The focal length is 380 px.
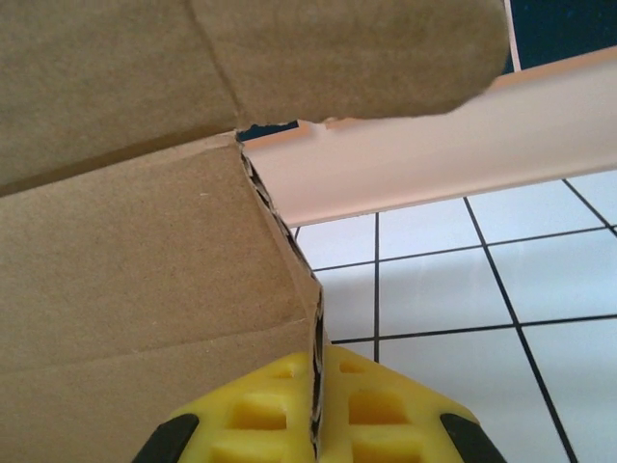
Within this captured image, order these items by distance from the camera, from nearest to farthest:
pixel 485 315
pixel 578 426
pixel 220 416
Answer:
pixel 220 416, pixel 578 426, pixel 485 315

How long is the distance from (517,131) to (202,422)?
1.511ft

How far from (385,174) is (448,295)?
20.5 centimetres

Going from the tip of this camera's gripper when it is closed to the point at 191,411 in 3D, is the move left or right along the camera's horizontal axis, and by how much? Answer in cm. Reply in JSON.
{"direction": "left", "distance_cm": 2.2}

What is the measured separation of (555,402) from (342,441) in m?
0.218

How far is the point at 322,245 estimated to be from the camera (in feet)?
1.419

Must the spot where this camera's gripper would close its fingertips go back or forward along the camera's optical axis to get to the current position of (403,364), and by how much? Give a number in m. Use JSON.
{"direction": "forward", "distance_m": 0.174}

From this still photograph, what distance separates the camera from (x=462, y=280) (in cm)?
31.9

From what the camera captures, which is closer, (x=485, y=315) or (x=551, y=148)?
(x=485, y=315)

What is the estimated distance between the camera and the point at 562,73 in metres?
0.387

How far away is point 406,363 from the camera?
267 millimetres

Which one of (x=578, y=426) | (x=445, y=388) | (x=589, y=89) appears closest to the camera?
(x=578, y=426)

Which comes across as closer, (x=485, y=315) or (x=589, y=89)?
(x=485, y=315)

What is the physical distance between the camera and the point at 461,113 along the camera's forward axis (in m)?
0.421

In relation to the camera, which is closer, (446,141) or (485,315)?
(485,315)

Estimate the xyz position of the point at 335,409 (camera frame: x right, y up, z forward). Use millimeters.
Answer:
(5, -30, 65)

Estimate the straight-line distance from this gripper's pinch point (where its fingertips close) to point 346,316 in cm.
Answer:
23.6

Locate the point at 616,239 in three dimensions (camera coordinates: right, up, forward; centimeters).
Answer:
(25.1, -0.3, 30.7)

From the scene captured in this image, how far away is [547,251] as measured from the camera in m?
0.318

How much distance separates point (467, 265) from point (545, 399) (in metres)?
0.134

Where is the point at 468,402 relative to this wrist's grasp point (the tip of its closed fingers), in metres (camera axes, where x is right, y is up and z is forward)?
(0.095, -0.067, 0.137)

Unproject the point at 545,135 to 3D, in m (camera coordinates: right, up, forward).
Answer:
(0.263, 0.111, 0.418)

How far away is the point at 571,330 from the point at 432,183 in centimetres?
25.1

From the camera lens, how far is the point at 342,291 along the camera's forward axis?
353 millimetres

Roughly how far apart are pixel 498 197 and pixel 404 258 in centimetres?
13.5

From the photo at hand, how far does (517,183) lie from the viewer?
0.436 m

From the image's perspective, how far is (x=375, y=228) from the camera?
42.9 centimetres
